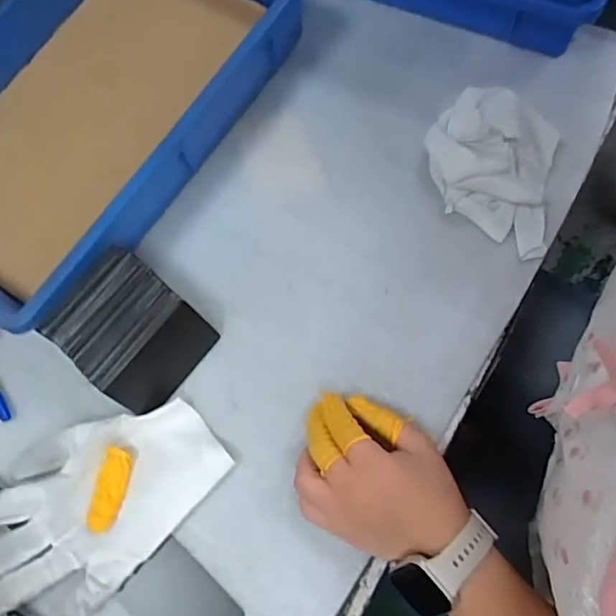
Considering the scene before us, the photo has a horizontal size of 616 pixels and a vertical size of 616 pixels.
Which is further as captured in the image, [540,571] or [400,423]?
[540,571]

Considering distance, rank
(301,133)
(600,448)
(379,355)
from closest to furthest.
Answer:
(600,448)
(379,355)
(301,133)

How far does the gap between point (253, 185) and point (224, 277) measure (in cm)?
8.2

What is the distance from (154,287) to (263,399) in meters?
0.116

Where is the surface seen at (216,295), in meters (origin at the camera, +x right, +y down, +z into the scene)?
(-0.074, -0.010, 0.438)

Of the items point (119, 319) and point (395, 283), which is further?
point (395, 283)

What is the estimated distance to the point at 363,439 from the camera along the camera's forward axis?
1.138 ft

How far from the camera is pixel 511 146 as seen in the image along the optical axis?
423 millimetres

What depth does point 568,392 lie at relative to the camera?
0.305 m

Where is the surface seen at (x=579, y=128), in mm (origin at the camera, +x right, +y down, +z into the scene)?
(222, -147, 448)

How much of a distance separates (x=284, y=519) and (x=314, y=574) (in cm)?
4.1

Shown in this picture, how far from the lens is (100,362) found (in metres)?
0.380

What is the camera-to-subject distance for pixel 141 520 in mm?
378

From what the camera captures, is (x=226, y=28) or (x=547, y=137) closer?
(x=547, y=137)

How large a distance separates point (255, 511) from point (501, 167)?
1.023ft

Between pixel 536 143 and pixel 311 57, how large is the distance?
0.725ft

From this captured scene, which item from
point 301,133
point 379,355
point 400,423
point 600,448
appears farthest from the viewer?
point 301,133

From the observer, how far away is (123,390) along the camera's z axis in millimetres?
381

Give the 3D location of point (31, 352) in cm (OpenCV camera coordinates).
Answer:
(-22.3, 3.6, 43.5)

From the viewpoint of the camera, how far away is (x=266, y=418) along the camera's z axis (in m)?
0.407

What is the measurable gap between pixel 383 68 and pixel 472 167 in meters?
0.152

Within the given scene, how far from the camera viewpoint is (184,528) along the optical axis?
1.257 feet

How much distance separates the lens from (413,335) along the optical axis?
0.418m
